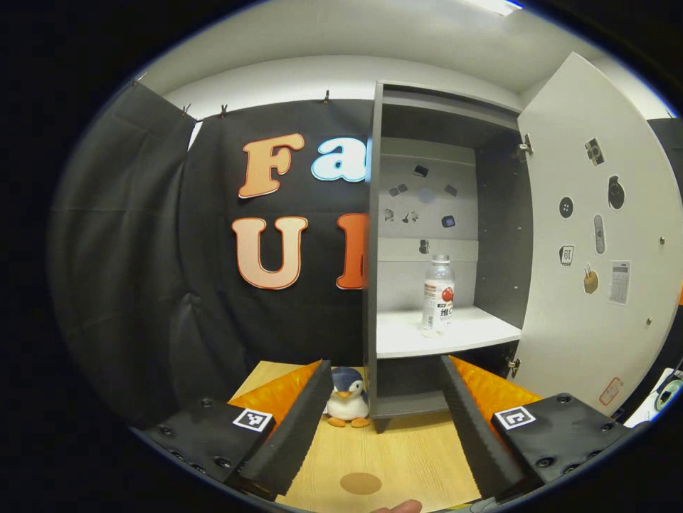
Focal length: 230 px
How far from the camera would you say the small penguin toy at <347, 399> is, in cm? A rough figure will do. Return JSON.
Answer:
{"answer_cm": 49}
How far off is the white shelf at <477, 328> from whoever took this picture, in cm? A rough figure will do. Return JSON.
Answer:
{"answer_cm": 46}
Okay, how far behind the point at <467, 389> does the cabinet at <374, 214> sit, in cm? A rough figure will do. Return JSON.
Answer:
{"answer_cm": 28}
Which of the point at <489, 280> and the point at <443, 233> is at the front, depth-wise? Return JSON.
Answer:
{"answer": "point at <489, 280>"}
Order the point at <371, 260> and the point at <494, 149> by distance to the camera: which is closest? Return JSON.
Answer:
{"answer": "point at <371, 260>"}
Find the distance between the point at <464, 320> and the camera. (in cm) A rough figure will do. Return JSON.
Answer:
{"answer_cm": 53}
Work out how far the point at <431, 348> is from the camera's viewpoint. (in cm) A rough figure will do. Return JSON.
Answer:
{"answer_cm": 39}
